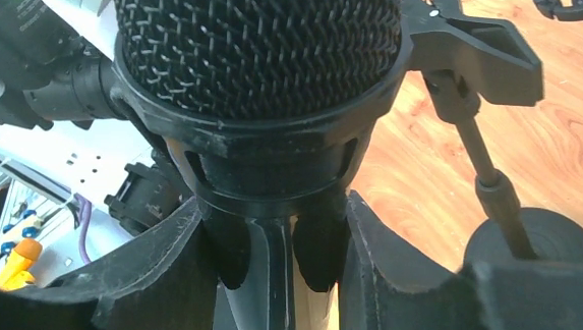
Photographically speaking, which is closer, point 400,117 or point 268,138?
point 268,138

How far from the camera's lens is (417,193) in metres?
0.496

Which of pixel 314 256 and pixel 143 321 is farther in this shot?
pixel 314 256

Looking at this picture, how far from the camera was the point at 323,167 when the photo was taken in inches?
3.95

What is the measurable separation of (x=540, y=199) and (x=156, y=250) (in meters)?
0.423

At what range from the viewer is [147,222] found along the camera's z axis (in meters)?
0.534

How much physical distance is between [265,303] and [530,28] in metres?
0.558

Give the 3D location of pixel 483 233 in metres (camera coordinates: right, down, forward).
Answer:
(0.183, 0.065, 0.417)

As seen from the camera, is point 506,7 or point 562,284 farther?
point 506,7

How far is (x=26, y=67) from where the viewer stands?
285mm

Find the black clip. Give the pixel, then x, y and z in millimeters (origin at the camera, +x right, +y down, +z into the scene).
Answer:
[475,56], at (84, -50, 197)

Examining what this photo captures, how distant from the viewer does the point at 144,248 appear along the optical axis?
93 mm

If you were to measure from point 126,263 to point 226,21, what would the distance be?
4.9 centimetres

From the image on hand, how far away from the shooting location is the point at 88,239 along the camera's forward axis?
827 millimetres

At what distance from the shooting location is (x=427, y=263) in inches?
3.27

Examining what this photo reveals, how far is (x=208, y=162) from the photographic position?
9.7 centimetres

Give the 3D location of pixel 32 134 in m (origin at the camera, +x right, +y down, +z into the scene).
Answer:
(-0.308, -0.036, 0.513)

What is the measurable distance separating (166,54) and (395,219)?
442mm
